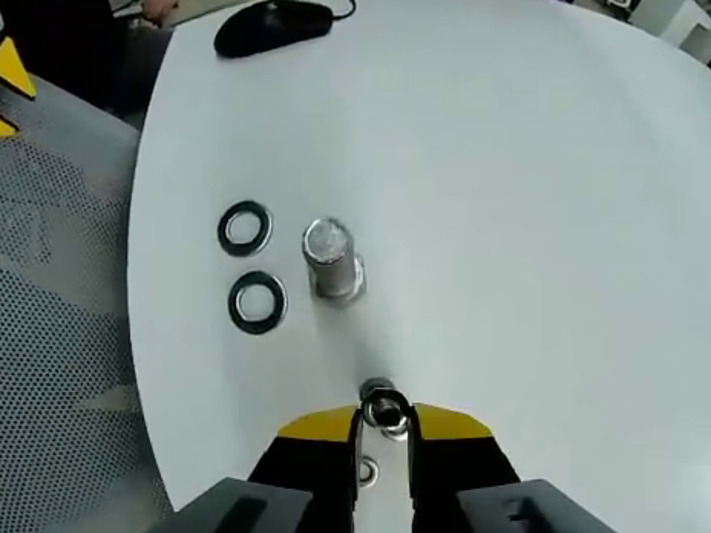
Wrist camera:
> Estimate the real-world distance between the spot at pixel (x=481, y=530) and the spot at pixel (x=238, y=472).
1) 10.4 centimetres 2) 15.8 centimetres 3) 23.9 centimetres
2
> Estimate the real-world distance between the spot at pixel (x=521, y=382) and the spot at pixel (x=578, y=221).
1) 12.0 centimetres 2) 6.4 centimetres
1
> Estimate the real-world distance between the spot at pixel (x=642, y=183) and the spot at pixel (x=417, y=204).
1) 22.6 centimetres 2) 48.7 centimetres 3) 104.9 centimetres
1
